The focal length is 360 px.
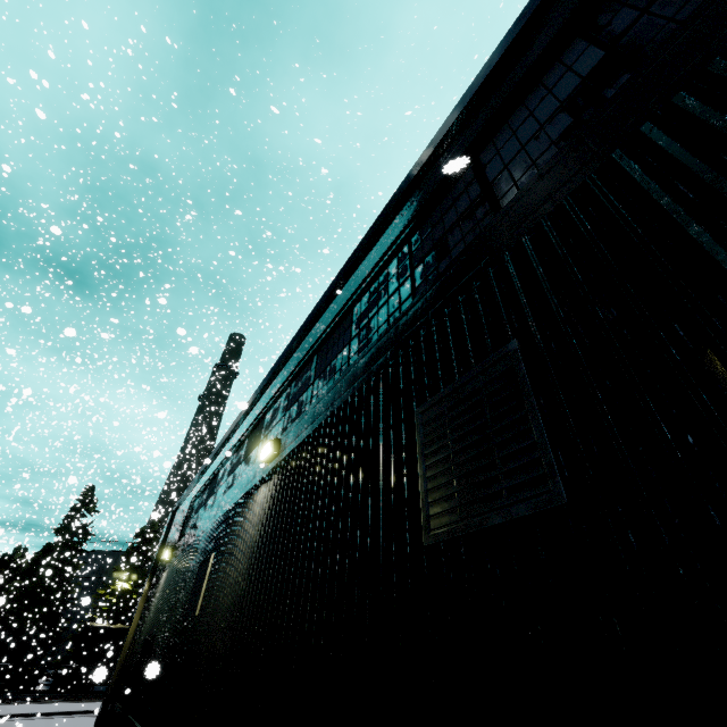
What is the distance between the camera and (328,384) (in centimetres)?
545

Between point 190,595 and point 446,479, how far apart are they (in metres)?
7.82

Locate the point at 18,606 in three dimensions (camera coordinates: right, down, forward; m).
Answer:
(-36.37, 25.58, 38.34)

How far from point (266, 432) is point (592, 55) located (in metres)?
7.34

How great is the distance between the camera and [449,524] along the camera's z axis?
7.14 ft

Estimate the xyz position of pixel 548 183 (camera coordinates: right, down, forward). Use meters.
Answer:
(1.32, -1.28, 2.59)

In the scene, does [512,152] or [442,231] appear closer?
[512,152]

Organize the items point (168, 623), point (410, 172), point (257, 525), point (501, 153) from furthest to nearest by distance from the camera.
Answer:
1. point (168, 623)
2. point (257, 525)
3. point (410, 172)
4. point (501, 153)

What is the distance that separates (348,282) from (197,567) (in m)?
7.05

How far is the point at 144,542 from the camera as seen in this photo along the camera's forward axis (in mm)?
43562

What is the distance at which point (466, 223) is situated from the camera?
12.1 ft

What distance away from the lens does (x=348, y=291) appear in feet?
19.2

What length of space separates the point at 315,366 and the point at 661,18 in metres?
5.43

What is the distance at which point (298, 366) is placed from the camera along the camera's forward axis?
703 centimetres

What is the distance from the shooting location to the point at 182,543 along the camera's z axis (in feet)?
36.5

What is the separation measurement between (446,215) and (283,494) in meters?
4.11

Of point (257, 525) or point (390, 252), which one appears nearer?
point (390, 252)

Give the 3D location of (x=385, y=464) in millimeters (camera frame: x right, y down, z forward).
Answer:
(187, 846, 3061)

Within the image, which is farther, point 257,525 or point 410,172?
point 257,525

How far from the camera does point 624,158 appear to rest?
2.09m

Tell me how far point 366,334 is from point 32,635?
45.2m

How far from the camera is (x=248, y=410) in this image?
9.34m

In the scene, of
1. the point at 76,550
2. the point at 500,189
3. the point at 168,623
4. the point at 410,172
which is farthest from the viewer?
the point at 76,550
